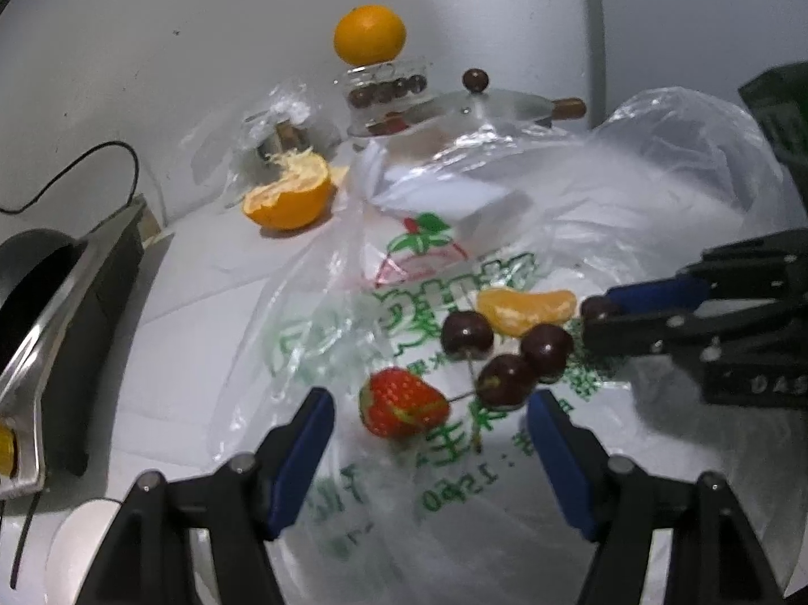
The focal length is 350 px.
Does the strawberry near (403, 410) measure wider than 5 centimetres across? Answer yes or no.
No.
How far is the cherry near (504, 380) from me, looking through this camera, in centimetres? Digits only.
14.8
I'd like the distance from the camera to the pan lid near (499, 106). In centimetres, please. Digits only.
32.8
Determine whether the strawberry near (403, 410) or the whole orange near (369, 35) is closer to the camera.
strawberry
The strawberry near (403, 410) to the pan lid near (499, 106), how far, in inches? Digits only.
13.2
